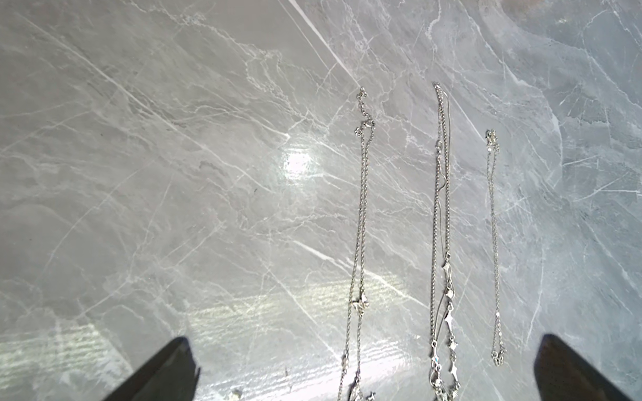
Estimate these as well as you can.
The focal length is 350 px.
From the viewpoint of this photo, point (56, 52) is 0.197m away.
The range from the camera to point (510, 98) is 0.314m.
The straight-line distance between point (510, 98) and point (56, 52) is 0.343m.
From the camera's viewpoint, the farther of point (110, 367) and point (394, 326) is point (394, 326).
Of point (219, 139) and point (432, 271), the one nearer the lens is point (219, 139).
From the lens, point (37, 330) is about 0.201m away.
